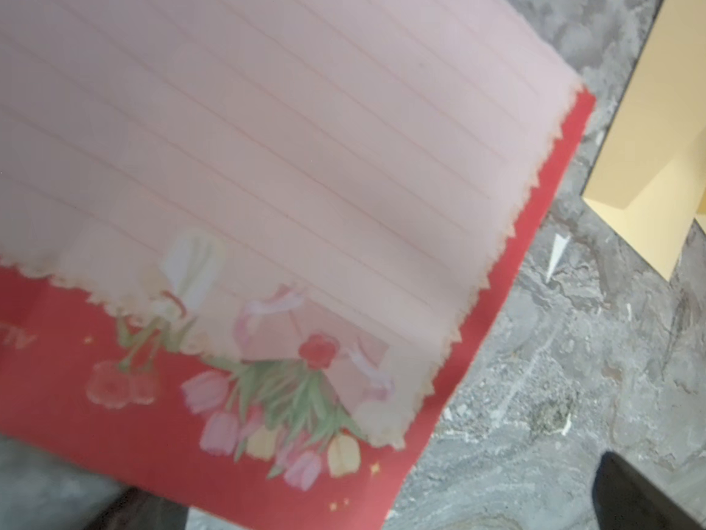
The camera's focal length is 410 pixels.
* **sideways offset of the letter paper near (x=208, y=109) from fingertips:** Left 37 millimetres
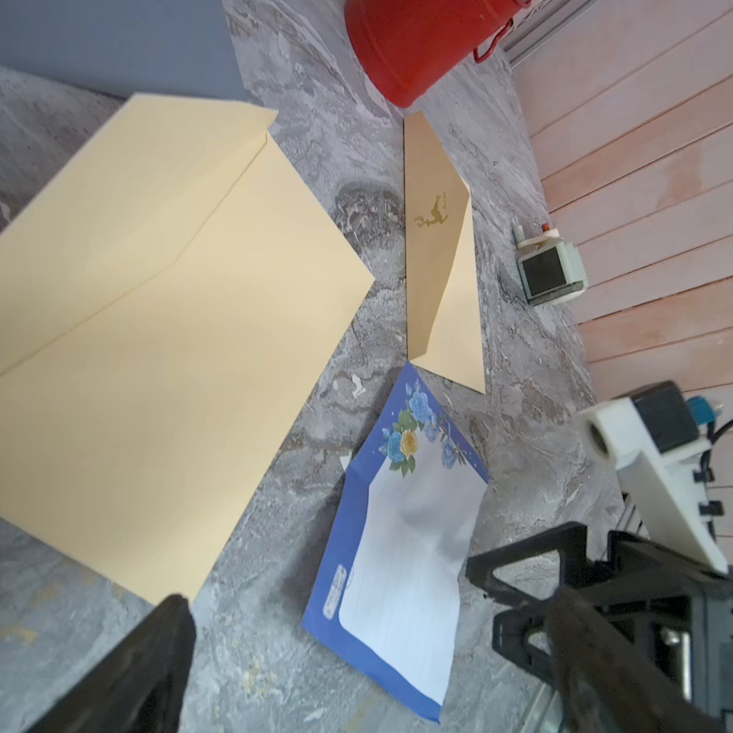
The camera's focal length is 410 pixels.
* **sideways offset of the narrow yellow envelope near (x=440, y=280) from fingertips:** Right 50 millimetres
